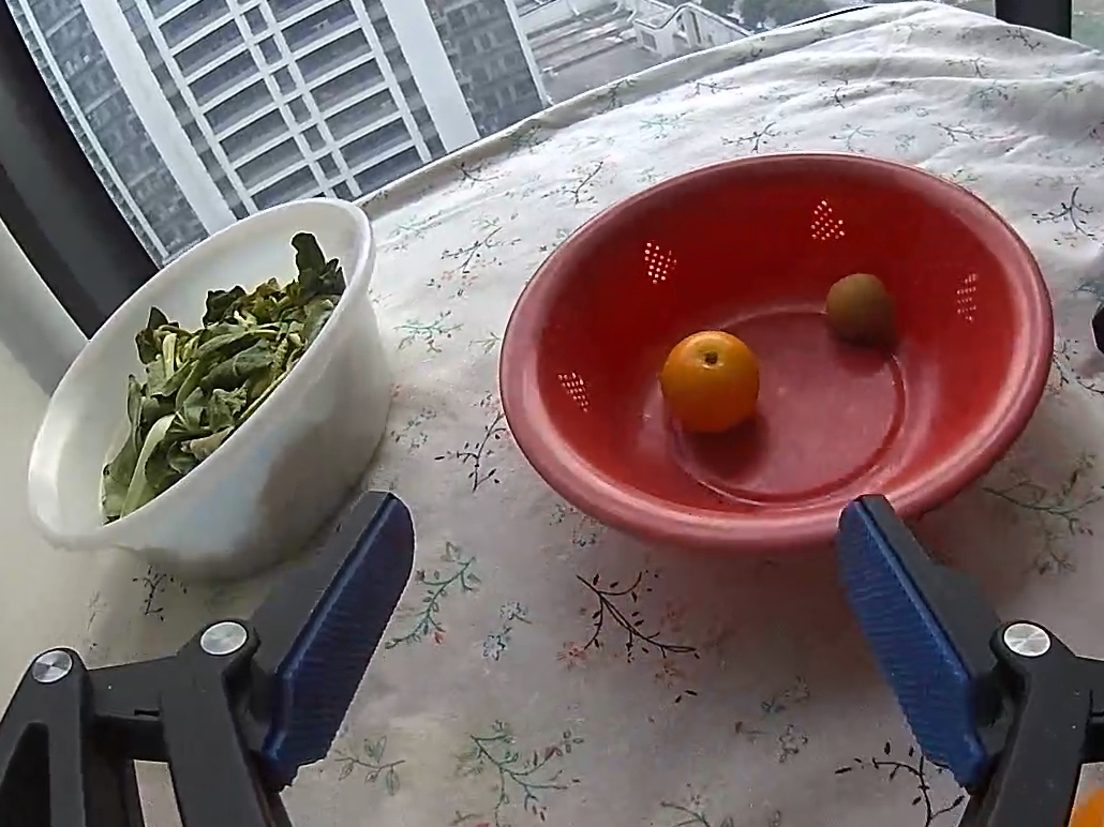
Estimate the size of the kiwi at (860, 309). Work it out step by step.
Actual span ≈ 3.5 cm
Opposite edges: (860, 273), (860, 347)
Span in the image = 347 − 273 = 74 px
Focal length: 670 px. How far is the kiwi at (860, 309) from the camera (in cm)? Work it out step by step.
Distance from the camera = focal length × actual span ÷ span in the image = 670 × 3.5 ÷ 74 = 31.7 cm
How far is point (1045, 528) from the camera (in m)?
0.21
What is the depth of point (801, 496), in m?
0.26
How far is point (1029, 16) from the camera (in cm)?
80.5
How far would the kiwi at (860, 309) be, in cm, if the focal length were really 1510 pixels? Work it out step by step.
Distance from the camera = focal length × actual span ÷ span in the image = 1510 × 3.5 ÷ 74 = 71.4 cm
